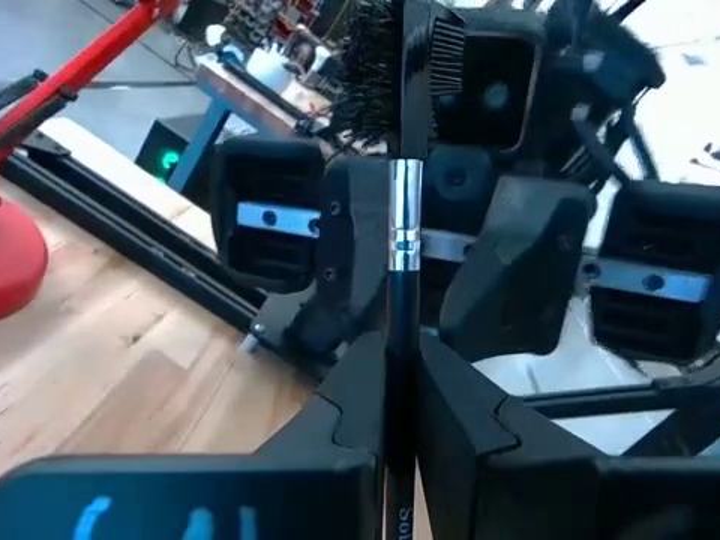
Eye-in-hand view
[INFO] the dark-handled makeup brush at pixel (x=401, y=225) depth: 91 mm
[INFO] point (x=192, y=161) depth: 1477 mm
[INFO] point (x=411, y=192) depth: 90 mm
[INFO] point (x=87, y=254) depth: 438 mm
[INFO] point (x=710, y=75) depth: 3091 mm
